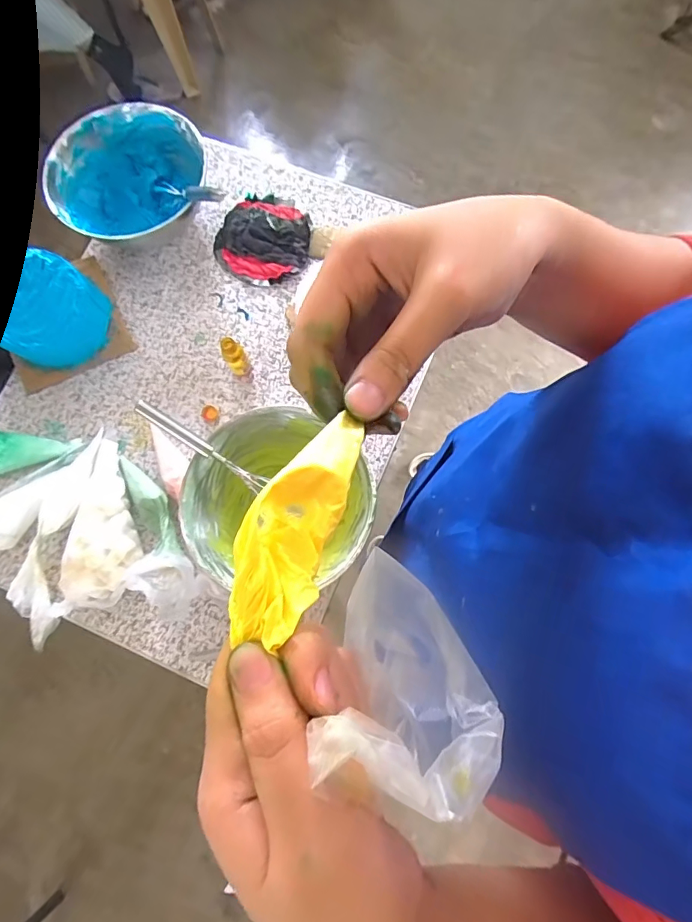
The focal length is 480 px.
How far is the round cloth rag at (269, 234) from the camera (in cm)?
75.6
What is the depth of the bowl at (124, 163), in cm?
73.9
